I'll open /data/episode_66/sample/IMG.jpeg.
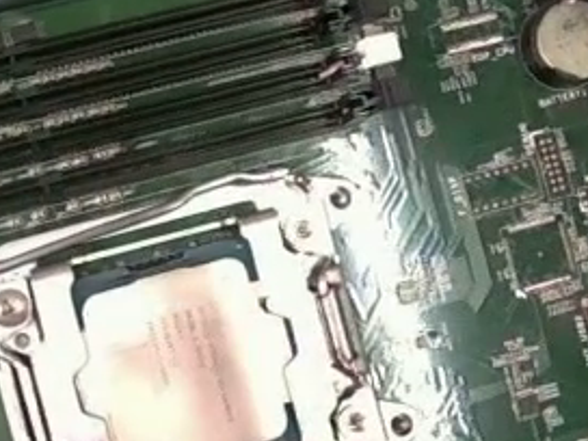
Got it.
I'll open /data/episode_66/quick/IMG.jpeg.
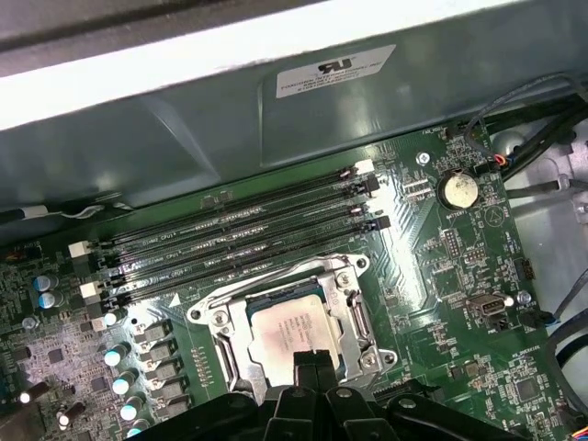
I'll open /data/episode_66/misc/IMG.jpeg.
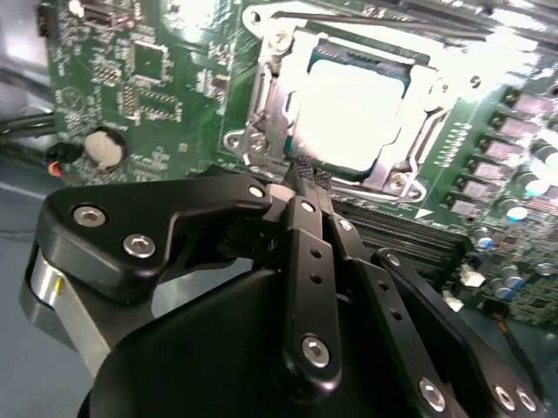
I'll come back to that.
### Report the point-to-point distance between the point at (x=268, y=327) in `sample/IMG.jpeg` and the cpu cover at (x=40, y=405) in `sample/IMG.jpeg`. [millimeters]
I'd say 55 mm.

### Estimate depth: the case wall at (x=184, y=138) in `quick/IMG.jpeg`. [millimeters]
109 mm.

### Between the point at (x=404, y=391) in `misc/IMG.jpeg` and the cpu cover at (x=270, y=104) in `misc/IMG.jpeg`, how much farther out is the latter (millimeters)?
90 mm, approximately.

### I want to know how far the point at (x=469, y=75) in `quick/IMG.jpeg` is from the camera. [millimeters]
Its depth is about 131 mm.

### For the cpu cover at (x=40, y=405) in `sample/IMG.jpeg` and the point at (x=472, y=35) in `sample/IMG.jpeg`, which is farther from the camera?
The point at (x=472, y=35) in `sample/IMG.jpeg` is more distant.

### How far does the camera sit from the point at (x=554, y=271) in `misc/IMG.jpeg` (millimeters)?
Maybe 183 mm.

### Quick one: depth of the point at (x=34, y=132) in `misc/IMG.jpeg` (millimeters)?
Roughly 198 mm.

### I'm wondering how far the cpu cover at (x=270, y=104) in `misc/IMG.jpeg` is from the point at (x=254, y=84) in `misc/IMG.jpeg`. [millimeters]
Just about 12 mm.

